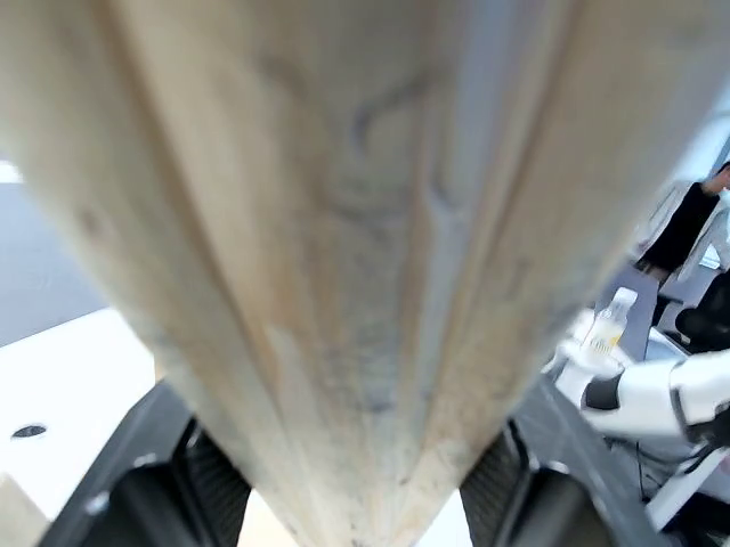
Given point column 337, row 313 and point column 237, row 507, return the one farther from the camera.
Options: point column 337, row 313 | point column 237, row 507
point column 237, row 507
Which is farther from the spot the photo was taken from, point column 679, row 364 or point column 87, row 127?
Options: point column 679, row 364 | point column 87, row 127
point column 679, row 364
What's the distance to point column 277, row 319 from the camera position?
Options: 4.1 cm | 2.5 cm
4.1 cm
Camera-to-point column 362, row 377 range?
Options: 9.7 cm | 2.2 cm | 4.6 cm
4.6 cm
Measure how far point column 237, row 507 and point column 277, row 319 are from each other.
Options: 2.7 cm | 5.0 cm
5.0 cm
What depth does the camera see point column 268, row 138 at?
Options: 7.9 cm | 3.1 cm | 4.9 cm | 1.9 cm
3.1 cm
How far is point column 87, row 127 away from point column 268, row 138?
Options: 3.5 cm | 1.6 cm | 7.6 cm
1.6 cm
